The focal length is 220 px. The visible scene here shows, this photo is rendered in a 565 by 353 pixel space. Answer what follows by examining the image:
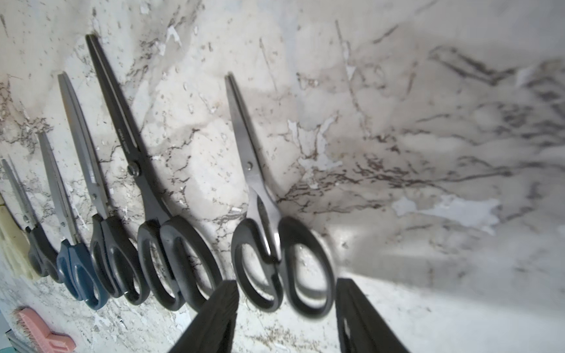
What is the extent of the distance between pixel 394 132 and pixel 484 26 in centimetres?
3.5

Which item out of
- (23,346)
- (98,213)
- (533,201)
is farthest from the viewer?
(23,346)

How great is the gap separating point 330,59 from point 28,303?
574mm

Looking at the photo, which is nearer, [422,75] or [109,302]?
[422,75]

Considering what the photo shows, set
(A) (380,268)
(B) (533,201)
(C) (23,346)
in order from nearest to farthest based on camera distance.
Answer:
(B) (533,201)
(A) (380,268)
(C) (23,346)

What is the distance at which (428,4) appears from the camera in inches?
2.58

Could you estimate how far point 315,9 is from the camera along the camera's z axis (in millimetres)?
77

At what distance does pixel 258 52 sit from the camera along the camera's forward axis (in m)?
0.090

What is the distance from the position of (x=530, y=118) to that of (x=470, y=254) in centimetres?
4.7

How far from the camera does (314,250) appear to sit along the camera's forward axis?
10.6cm

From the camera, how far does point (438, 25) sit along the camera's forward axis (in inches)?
2.61

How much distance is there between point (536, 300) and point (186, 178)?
6.31 inches

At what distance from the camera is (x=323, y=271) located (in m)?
0.109

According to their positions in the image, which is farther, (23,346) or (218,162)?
(23,346)

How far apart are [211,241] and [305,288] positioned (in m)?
0.063

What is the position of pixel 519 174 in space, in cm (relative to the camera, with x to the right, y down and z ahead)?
(7.6, -0.1, 7.1)

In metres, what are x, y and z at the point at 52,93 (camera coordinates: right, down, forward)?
(-0.170, -0.057, 0.157)

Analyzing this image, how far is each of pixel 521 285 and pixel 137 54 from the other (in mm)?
193

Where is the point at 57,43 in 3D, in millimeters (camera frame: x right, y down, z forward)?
(-146, -80, 137)

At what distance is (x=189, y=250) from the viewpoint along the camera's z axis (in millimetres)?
151

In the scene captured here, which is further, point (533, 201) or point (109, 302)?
point (109, 302)

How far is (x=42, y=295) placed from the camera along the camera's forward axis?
0.321 metres

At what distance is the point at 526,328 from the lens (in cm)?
8.4
